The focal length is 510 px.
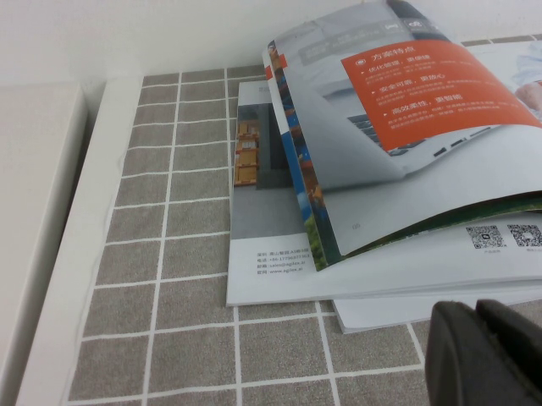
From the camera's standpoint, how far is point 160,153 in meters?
0.420

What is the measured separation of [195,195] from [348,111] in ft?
0.414

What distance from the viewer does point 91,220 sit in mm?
363

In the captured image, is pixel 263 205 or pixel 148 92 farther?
pixel 148 92

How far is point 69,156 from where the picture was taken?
1.448ft

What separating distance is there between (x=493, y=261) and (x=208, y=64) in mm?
356

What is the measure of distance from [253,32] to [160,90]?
4.35 inches

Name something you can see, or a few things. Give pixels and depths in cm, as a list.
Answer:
- white ledge (42, 212): 37.6 cm

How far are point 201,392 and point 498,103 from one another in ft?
0.824

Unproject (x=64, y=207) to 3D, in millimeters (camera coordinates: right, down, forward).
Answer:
(-157, -1, 398)

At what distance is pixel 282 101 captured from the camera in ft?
1.350

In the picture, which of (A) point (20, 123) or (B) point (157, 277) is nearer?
(B) point (157, 277)

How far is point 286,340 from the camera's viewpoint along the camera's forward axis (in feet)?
0.892

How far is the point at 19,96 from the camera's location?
51.8cm

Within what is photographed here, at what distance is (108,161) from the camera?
1.375 feet

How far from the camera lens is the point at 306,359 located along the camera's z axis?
26.3 centimetres

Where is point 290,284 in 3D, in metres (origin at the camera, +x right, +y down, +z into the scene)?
(0.013, 0.044, 0.299)
